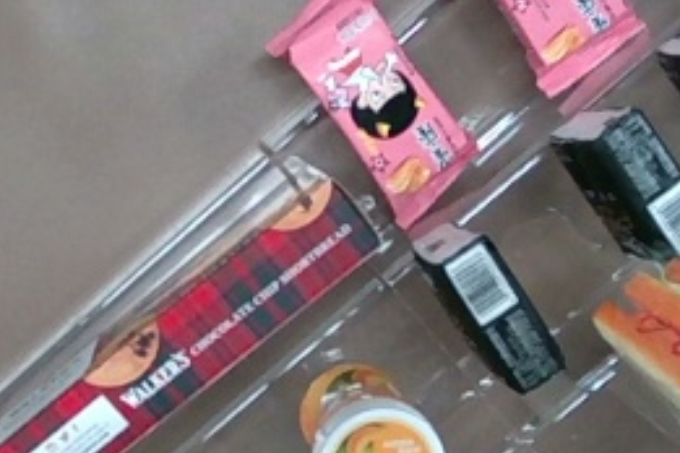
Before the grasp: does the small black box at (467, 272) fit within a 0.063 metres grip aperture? yep
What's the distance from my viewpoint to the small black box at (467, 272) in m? 0.434
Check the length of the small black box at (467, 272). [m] 0.083
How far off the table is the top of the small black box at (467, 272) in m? 0.143
